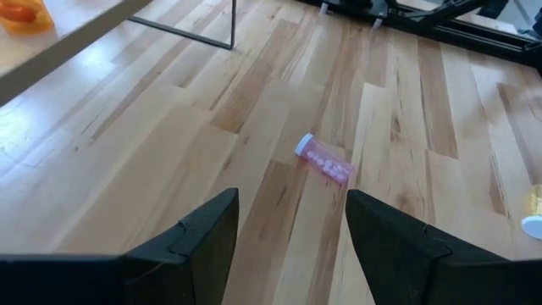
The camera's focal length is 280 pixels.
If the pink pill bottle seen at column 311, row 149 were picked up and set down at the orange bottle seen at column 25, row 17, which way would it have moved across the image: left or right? left
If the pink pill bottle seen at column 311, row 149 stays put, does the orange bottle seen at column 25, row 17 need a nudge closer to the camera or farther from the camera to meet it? farther
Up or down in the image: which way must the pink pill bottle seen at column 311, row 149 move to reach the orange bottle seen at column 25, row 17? up
